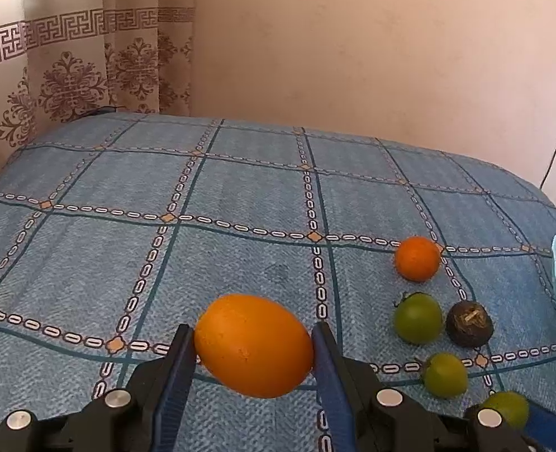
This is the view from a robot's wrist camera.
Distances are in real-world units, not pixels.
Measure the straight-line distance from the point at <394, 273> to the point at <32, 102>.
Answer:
Roughly 56.1 cm
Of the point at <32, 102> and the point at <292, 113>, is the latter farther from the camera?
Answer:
Yes
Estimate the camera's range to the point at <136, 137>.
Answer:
Roughly 41.8 cm
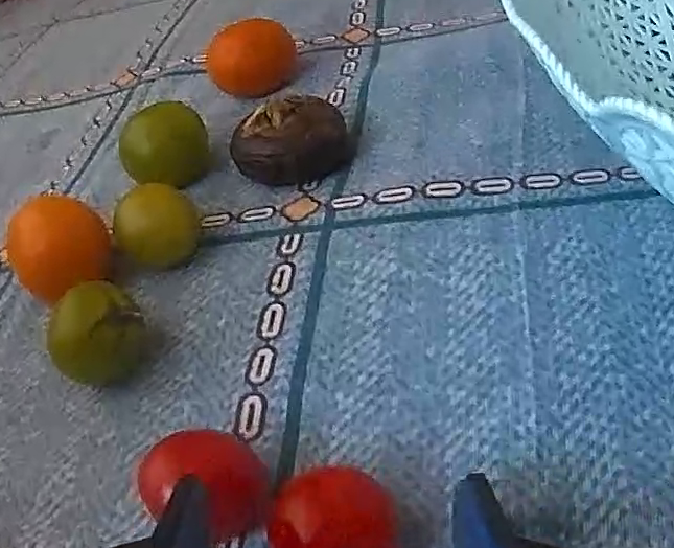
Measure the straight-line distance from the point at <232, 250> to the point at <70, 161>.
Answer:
Roughly 12.6 cm
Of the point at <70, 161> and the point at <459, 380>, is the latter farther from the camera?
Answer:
No
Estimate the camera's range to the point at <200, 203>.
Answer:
Roughly 23.1 cm
